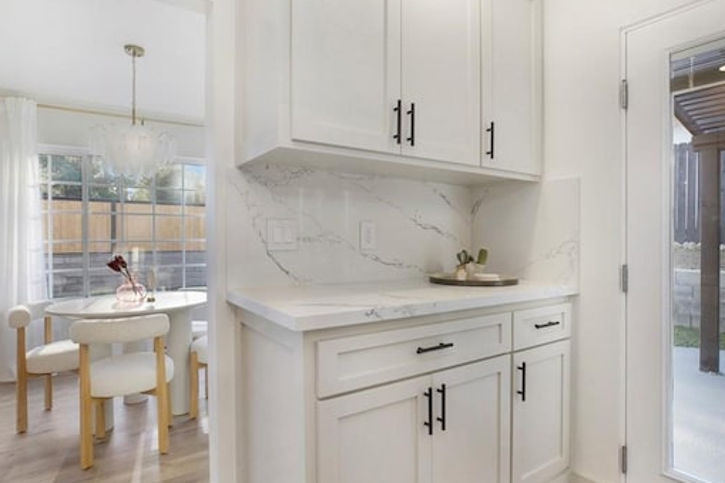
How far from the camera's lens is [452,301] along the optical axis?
4.50ft

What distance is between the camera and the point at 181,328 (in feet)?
9.41

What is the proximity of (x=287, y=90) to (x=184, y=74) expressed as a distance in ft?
8.03

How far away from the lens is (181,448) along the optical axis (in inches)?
93.1

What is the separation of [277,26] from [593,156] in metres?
1.41

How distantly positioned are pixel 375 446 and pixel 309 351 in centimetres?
38

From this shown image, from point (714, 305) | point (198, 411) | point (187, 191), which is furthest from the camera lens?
point (187, 191)

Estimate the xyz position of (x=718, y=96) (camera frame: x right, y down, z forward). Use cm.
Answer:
(133, -54, 150)

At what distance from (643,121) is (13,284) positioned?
4.61 m

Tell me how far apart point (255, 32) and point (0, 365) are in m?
3.82

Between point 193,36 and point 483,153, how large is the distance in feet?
6.88

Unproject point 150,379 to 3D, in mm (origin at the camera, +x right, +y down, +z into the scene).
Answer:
(-1152, 754, 2291)

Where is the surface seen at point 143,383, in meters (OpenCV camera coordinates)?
(-1.18, 0.77, 2.27)

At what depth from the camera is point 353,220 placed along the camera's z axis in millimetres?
1912

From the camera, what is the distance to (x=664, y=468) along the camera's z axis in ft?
5.17

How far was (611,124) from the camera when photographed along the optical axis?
5.71ft

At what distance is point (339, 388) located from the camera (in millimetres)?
1174

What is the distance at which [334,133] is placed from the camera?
1.41m

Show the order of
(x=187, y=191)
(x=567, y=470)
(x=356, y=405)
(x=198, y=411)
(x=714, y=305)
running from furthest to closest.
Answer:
(x=187, y=191)
(x=198, y=411)
(x=567, y=470)
(x=714, y=305)
(x=356, y=405)

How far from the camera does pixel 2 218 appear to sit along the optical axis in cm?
361

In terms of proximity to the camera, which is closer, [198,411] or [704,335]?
[704,335]

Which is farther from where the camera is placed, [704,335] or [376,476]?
[704,335]

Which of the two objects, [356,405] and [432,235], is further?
[432,235]
